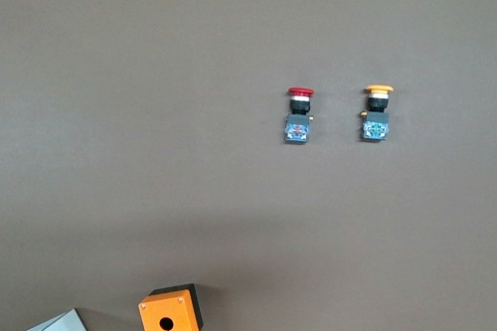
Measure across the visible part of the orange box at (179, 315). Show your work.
Actual size: about 8.6 cm
Edge pixels: (143, 324), (199, 311)
Apparent size = sqrt((199 - 143)^2 + (324 - 311)^2) = 57 px
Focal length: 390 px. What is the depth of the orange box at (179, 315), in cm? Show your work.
Distance = focal length * actual size / apparent size = 390 * 8.6 / 57 = 58.8 cm
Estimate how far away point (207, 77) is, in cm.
58.2
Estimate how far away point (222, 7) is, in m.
0.564
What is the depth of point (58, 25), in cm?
57.5
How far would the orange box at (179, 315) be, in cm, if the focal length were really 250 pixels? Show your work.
Distance = focal length * actual size / apparent size = 250 * 8.6 / 57 = 37.7 cm
